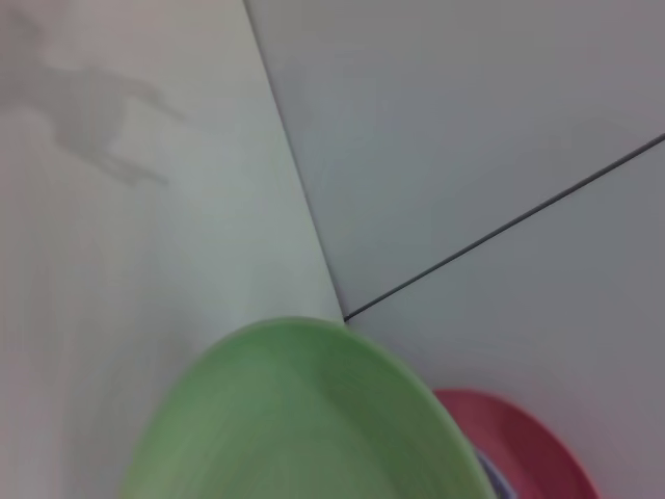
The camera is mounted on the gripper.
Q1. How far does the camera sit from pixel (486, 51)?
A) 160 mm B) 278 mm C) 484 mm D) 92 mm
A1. C)

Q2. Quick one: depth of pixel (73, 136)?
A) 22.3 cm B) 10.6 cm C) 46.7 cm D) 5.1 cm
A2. C)

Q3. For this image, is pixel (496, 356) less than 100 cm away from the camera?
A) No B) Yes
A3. B)

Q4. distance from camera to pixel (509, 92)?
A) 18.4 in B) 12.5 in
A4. A)

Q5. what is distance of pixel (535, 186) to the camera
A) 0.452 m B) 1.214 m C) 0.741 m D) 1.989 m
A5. A)

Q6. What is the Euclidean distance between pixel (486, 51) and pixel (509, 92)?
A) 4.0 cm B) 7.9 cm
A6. A)

